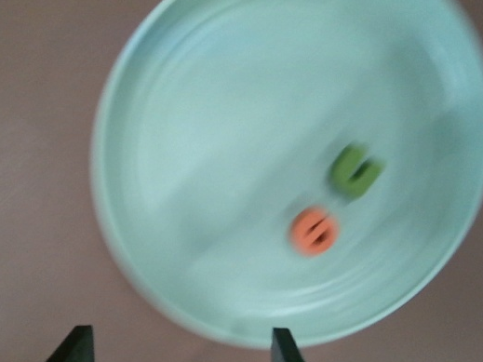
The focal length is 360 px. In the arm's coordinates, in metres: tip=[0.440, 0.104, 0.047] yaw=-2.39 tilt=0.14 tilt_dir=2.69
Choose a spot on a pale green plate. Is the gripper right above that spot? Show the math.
Pale green plate: pixel (242, 87)
Where the gripper would land: (185, 302)
Error right in the picture ≈ 0.032 m
Error up in the picture ≈ 0.114 m
Picture right, in the arm's axes = (cos(yaw), sin(yaw)) = (cos(-2.39), sin(-2.39)) = (-0.731, -0.683)
Picture up, in the arm's axes = (-sin(yaw), cos(yaw)) = (0.683, -0.731)
Move = error right * picture right + error up * picture up = 0.032 * (-0.731, -0.683) + 0.114 * (0.683, -0.731) = (0.054, -0.105) m
Goal = tip + move = (0.440, 0.104) + (0.054, -0.105) = (0.494, -0.001) m
Length of the move = sqrt(0.054^2 + (-0.105)^2) = 0.118 m
Lined up (within 0.02 m)? 0.118 >= 0.02, so no
